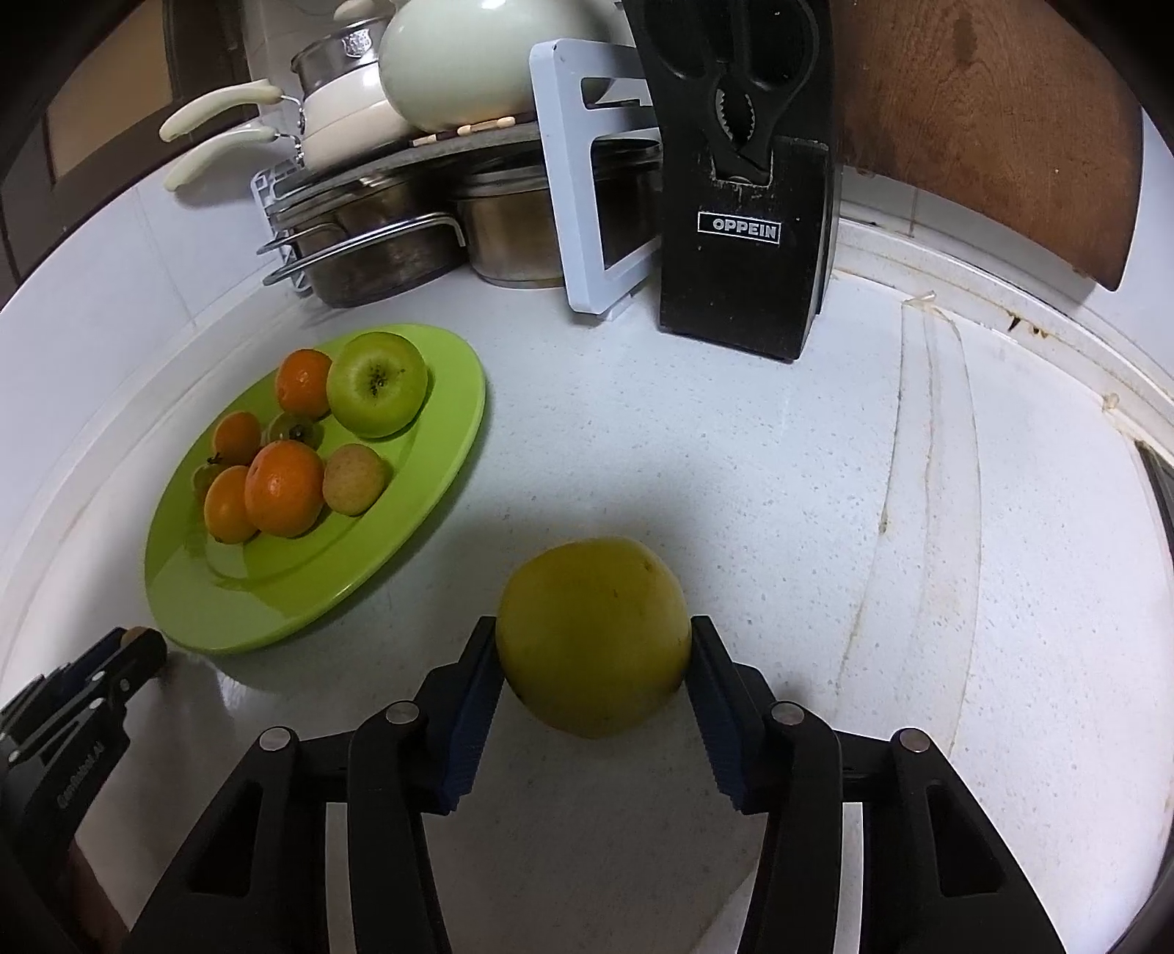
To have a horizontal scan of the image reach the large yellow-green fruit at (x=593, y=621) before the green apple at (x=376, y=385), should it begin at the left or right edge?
right
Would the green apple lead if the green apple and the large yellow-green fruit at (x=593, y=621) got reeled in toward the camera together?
no
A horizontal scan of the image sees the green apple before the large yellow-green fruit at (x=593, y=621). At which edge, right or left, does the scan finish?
right
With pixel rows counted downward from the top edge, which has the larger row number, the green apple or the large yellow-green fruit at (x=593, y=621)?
the large yellow-green fruit
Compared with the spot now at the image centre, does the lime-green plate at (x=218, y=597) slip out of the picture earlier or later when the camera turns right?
earlier
